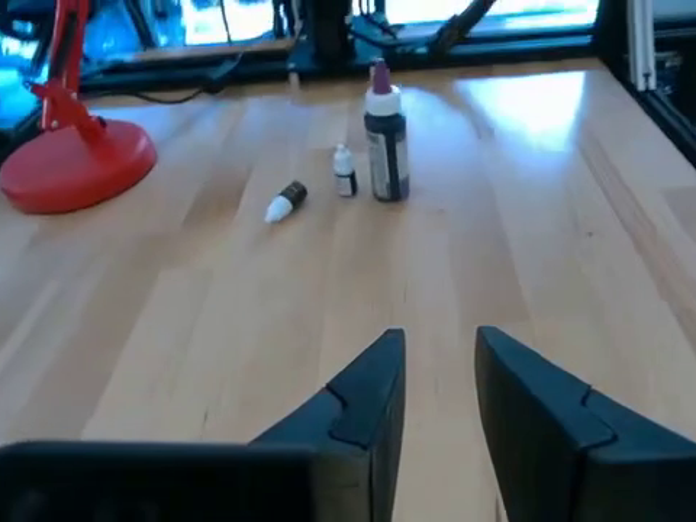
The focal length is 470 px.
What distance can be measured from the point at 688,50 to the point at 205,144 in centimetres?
62.1

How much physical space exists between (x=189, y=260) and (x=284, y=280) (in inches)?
3.52

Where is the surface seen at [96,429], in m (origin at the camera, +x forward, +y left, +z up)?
(0.290, 0.150, -0.102)

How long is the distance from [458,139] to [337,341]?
27.8 centimetres

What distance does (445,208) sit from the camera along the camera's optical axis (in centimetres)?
40.6

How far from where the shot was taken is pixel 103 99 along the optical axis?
2.198 ft

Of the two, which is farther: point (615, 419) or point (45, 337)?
point (45, 337)

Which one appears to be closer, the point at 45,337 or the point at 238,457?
the point at 238,457

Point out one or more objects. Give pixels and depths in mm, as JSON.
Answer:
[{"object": "tiny whitish bottle", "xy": [344, 168], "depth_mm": 416}]

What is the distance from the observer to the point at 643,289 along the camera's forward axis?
313 mm

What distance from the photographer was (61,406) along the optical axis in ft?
1.002

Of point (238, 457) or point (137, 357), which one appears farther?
point (137, 357)

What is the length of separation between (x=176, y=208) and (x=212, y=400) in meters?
0.225

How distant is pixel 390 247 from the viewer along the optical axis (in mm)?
378

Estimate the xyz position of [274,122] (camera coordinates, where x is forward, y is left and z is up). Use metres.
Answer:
(0.560, 0.084, 0.162)

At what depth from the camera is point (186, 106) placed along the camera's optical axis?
2.040 ft

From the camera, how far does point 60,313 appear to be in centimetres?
36.9

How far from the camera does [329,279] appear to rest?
0.360 metres
